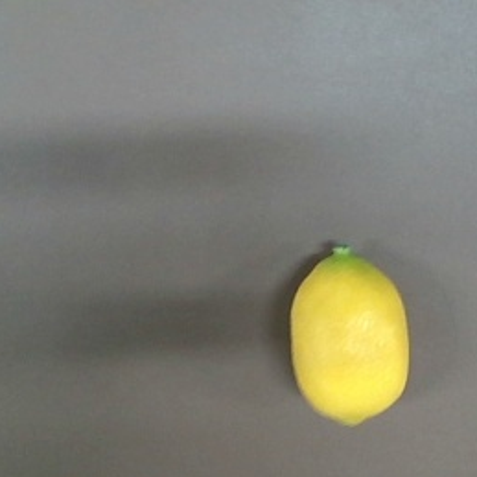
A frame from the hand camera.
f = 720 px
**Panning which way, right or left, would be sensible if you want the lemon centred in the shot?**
right

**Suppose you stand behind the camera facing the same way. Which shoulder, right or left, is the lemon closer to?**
right

